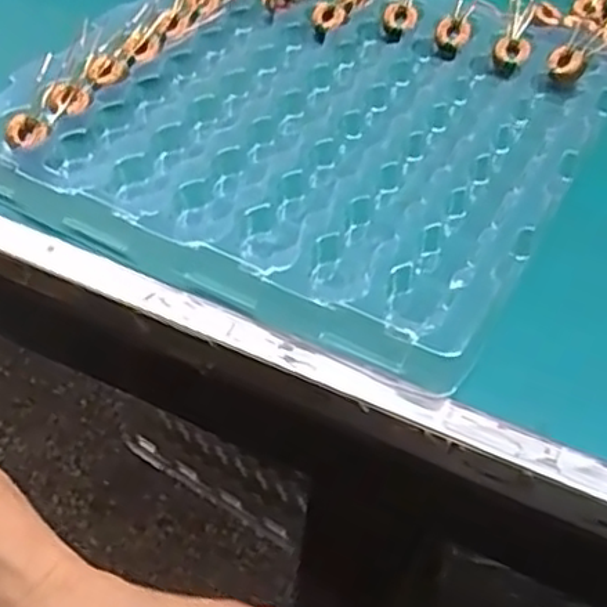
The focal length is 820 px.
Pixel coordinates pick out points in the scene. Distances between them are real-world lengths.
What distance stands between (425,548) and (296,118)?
717mm

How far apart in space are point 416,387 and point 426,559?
0.753 metres

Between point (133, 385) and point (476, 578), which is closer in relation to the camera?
point (133, 385)

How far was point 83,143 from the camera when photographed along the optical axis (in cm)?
43.1

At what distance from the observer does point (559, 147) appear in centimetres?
42.6

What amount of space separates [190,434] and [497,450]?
0.798m

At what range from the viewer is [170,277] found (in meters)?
0.371

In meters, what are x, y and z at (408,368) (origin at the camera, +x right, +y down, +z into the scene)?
(0.043, 0.027, 0.339)

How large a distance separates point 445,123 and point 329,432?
19.9 centimetres

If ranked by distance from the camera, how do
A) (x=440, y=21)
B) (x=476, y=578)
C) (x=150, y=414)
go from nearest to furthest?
(x=440, y=21) < (x=476, y=578) < (x=150, y=414)

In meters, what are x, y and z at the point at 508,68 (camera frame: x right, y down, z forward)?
(0.123, -0.142, 0.495)

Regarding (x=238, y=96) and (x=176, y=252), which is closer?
(x=176, y=252)

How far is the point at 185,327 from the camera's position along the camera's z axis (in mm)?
352

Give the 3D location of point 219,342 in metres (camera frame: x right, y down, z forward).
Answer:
(-0.036, 0.016, 0.348)

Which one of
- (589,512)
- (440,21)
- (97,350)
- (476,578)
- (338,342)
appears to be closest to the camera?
(589,512)

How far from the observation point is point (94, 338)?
1.250 feet

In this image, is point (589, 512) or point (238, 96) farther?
point (238, 96)

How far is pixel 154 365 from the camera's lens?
372mm

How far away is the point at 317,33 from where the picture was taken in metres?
0.513

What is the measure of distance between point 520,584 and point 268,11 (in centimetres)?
72.6

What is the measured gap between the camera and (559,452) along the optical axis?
0.316m

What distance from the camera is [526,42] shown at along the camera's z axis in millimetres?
495

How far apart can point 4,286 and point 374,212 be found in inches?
7.20
